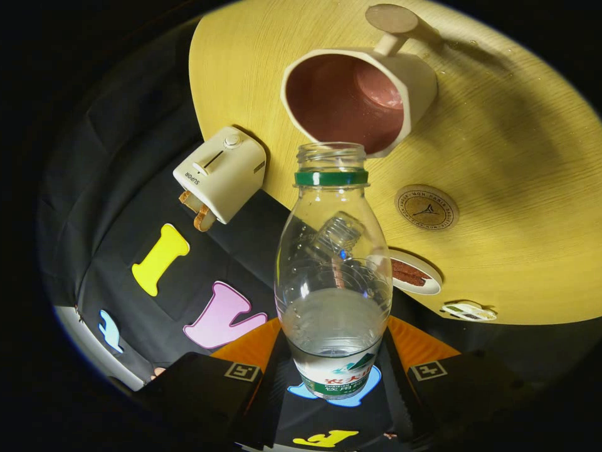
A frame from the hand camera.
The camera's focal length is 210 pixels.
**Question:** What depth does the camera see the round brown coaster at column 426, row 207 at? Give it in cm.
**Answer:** About 25 cm.

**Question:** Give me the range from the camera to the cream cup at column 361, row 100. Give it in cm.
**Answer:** About 15 cm.

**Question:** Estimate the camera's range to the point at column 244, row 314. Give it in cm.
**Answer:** About 59 cm.

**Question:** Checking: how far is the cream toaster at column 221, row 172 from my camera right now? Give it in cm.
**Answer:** About 35 cm.

